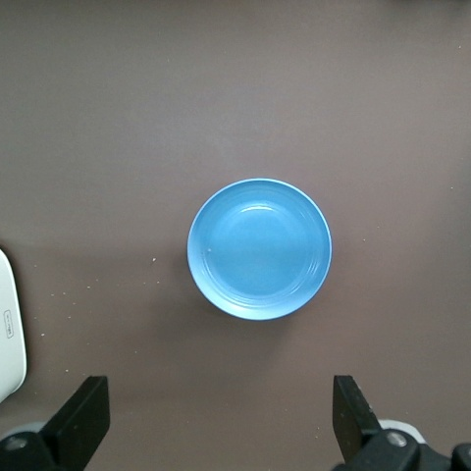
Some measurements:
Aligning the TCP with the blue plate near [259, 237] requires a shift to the right.
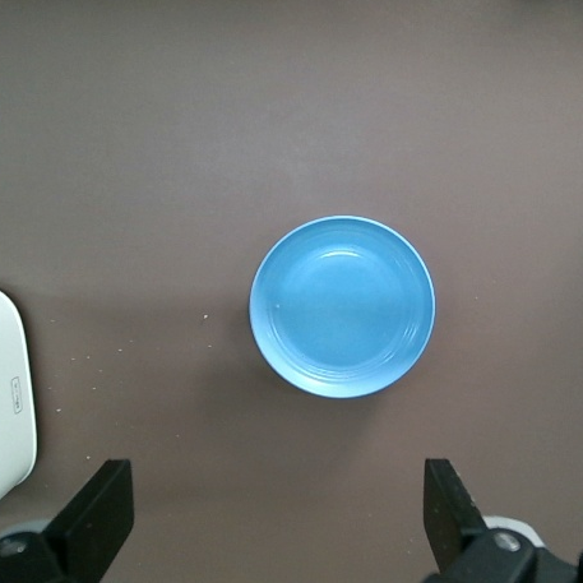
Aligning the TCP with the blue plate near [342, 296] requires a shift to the right.
